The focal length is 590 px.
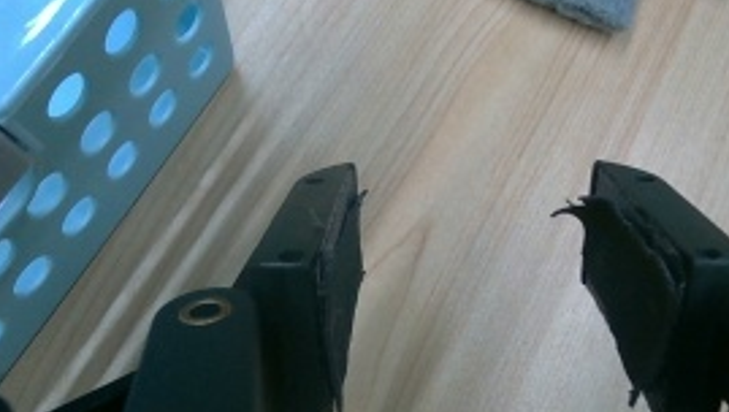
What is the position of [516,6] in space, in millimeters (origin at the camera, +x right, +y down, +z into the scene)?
(48, -62, 181)

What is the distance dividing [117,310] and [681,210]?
129mm

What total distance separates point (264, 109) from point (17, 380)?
3.47 inches

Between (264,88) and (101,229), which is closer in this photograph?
(101,229)

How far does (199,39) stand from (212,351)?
3.65 inches

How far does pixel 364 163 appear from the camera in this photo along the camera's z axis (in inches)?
6.45

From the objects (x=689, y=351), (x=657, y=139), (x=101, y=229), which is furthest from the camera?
(x=657, y=139)

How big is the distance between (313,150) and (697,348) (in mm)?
114

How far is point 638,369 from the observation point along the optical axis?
0.082 m

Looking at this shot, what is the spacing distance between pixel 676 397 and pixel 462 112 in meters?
0.109

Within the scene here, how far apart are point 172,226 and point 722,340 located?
0.129 metres

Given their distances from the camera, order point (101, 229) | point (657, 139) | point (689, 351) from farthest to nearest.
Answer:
point (657, 139) > point (101, 229) > point (689, 351)

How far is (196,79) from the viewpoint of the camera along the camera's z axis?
152 millimetres

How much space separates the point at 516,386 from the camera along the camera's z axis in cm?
14.7

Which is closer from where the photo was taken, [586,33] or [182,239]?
[182,239]

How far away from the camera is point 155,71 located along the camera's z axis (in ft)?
0.432

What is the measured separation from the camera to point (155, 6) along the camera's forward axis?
118mm

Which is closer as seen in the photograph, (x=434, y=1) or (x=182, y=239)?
(x=182, y=239)

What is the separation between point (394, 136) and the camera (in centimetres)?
16.6

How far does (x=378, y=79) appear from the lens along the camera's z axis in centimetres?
17.2

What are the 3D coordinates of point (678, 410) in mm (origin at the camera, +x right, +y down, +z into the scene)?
(44, 29, 76)

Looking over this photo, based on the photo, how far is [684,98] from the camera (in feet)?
0.571

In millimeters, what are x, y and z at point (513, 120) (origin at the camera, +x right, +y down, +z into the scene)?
(44, -25, 169)
